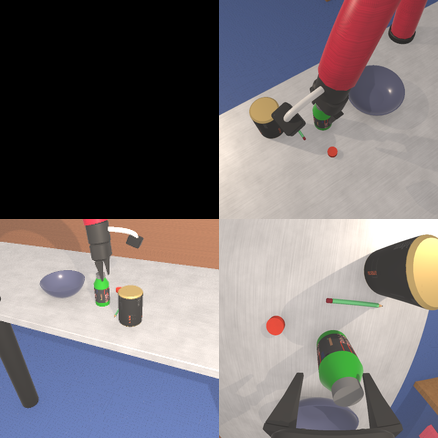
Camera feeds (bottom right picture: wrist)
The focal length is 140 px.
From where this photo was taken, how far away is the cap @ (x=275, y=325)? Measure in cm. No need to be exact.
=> 19 cm
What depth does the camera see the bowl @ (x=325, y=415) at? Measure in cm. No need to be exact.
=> 28 cm
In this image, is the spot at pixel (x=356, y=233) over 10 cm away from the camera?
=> yes
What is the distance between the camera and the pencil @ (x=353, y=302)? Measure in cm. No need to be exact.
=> 20 cm
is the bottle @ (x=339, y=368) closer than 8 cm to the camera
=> no
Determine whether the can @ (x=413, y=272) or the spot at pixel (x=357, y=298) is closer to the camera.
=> the can @ (x=413, y=272)
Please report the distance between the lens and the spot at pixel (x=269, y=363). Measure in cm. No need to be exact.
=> 23 cm
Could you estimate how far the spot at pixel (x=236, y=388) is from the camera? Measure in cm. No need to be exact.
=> 24 cm
